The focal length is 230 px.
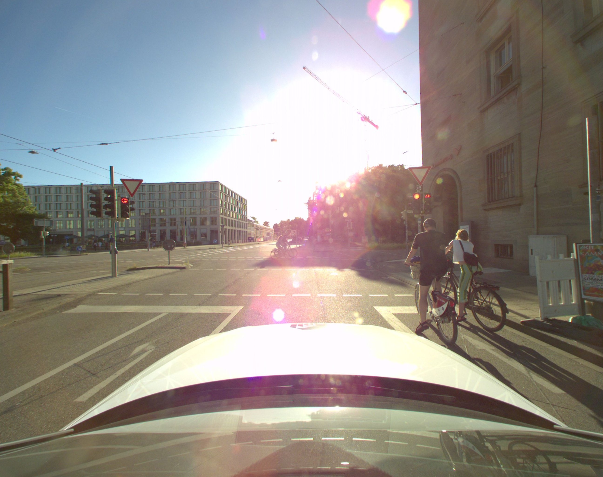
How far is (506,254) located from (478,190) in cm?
288

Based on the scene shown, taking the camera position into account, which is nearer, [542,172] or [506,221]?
[542,172]

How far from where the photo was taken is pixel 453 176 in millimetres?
11376

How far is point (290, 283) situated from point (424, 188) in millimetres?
11237

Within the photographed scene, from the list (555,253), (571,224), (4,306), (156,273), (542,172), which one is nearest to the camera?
(555,253)

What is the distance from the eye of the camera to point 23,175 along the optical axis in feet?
140

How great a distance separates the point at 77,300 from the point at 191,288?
2.59 metres

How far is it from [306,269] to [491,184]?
8.63m

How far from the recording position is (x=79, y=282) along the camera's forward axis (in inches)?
314

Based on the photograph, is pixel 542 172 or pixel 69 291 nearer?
pixel 69 291

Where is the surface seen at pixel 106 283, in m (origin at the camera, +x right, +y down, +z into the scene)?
(-6.96, 1.59, 7.90)

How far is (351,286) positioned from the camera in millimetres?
7258

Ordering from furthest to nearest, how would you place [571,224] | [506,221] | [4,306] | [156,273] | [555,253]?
[156,273], [506,221], [571,224], [4,306], [555,253]

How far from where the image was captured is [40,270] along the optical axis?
1271 cm

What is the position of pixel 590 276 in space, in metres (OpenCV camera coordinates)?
(4.44, 0.60, 3.51)

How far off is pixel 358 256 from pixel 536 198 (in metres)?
11.6

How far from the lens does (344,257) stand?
1783cm

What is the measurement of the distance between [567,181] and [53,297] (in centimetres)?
1445

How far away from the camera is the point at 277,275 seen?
31.4ft

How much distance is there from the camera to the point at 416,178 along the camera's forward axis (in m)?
8.63

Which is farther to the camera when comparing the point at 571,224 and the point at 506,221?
the point at 506,221

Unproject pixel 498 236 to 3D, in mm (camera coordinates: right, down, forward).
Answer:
(7541, -45, 8839)

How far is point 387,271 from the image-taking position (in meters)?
10.5
